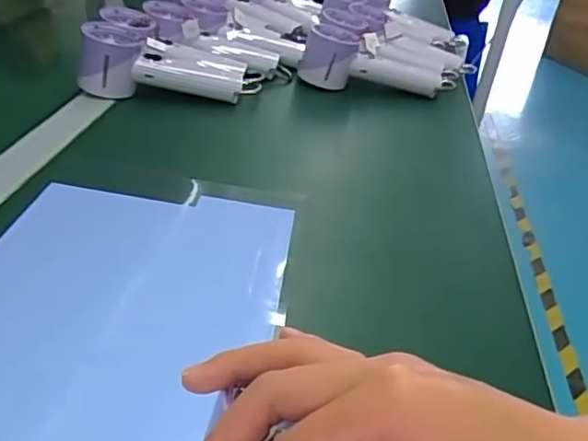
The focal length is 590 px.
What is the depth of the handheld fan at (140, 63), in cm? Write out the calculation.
Opposite edges: (78, 71), (253, 83)
Physical span ≈ 19.3 cm
Span in the image = √((253 − 78)² + (83 − 71)²) = 175 px
Depth = focal length × physical span / span in the image = 590 × 19.3 / 175 = 65.1 cm
